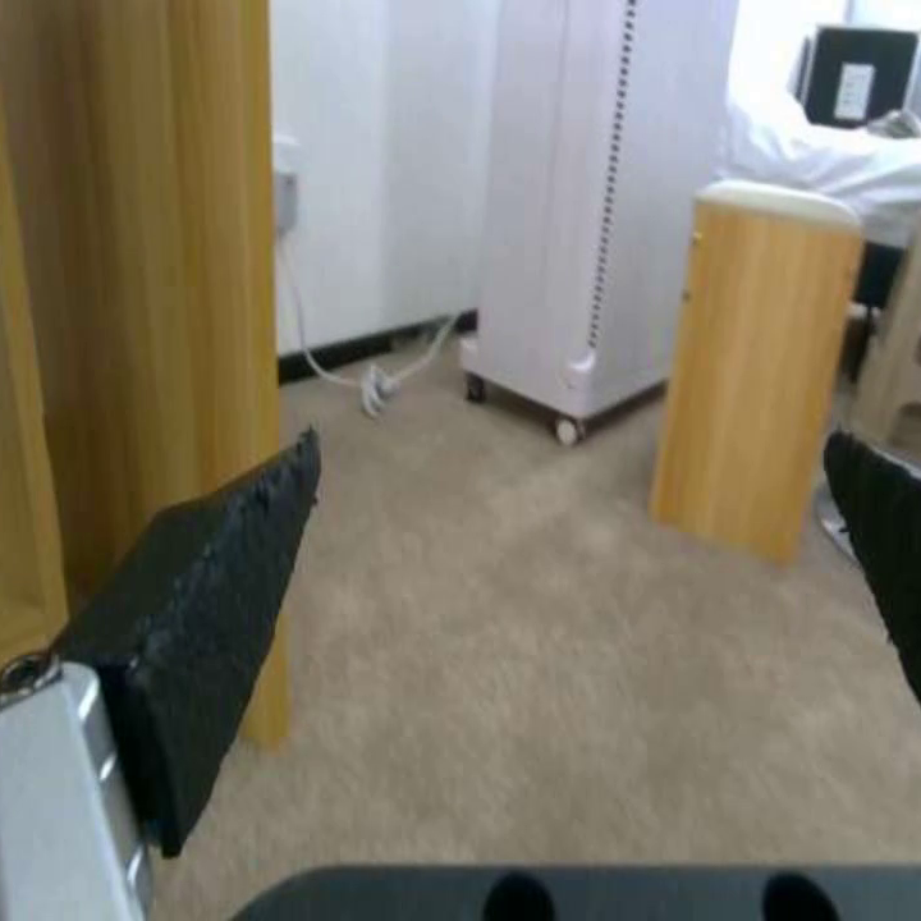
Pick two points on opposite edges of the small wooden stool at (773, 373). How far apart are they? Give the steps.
Physical size: about 23.0 cm
Endpoints: (676, 354), (831, 385)
Apparent size = sqrt((831 - 676)^2 + (385 - 354)^2) = 158 px
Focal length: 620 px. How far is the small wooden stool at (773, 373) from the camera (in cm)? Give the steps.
Distance = focal length * physical size / apparent size = 620 * 23.0 / 158 = 90.3 cm
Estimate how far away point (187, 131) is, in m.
0.461
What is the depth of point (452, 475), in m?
1.095
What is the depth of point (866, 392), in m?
1.571
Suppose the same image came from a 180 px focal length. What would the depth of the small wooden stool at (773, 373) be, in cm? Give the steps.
Distance = focal length * physical size / apparent size = 180 * 23.0 / 158 = 26.2 cm
